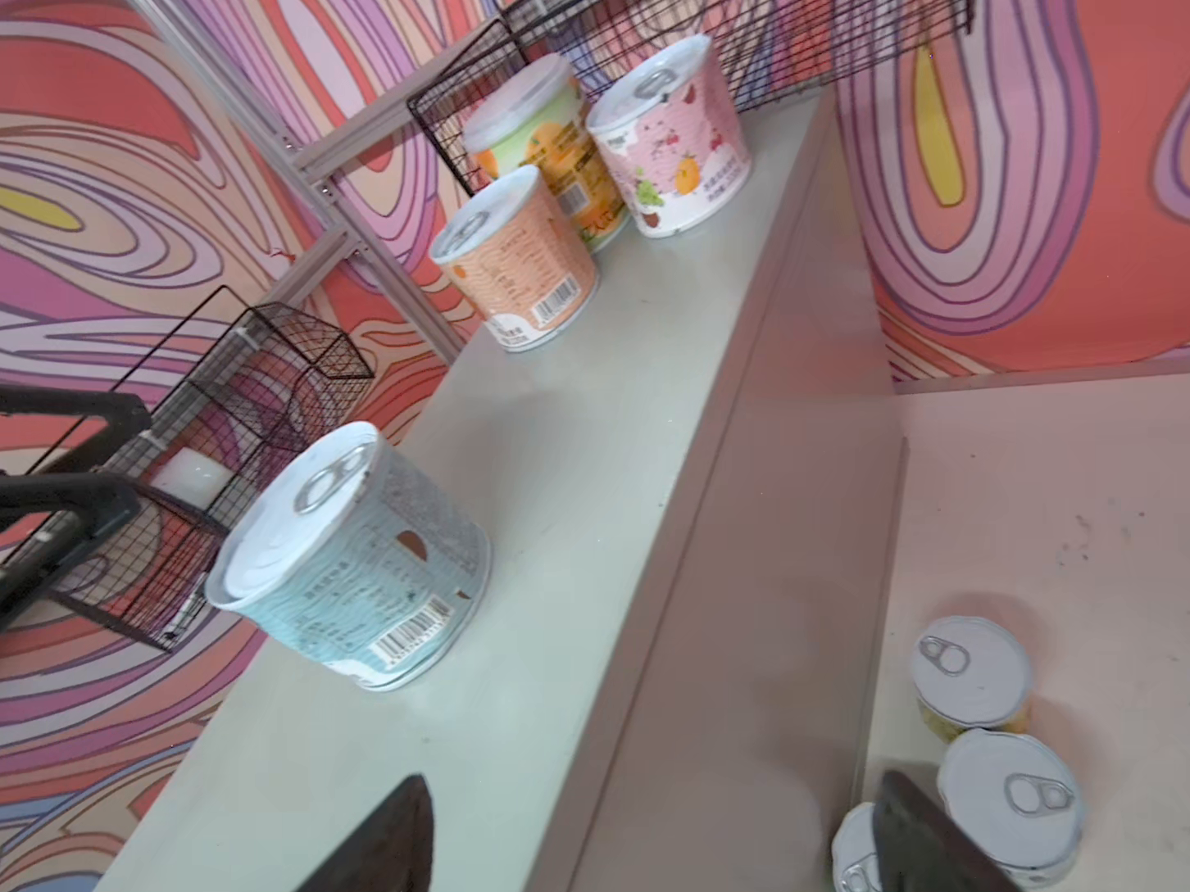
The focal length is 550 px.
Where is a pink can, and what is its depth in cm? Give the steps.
Position in the image: (661, 124)
Opposite edges: (639, 65), (715, 211)
Apparent size = √((715 − 639)² + (211 − 65)²) = 165 px
True size ≈ 8.8 cm
Distance = focal length × true size / apparent size = 550 × 8.8 / 165 = 29.3 cm
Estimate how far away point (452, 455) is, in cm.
29.6
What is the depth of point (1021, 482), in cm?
50.3
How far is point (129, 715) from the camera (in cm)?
64.0
